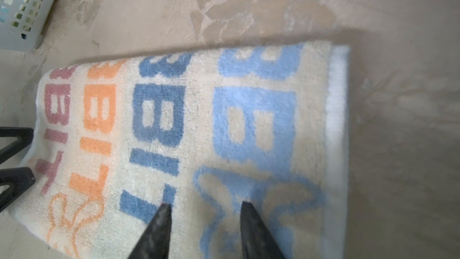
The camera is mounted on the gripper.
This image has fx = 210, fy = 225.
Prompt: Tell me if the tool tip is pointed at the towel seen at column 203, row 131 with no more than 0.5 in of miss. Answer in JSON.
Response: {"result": false}

